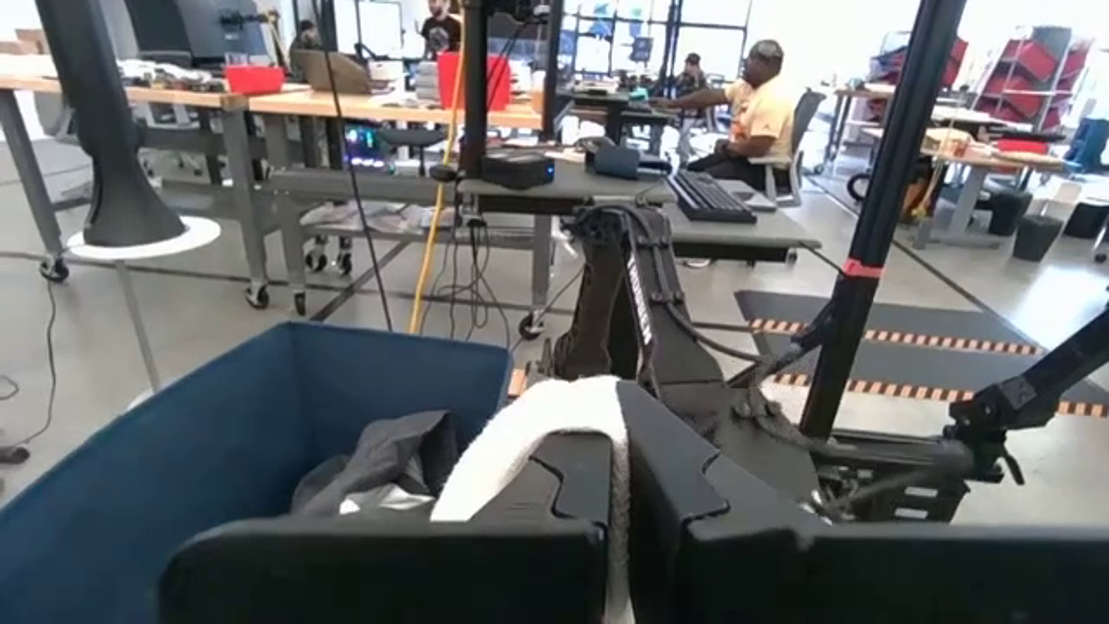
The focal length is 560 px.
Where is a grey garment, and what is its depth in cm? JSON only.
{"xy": [406, 451], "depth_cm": 54.9}
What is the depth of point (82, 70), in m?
1.45
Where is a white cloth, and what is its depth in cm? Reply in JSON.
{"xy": [560, 406], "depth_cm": 9.3}
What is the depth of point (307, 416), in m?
0.63
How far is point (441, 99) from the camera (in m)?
2.23
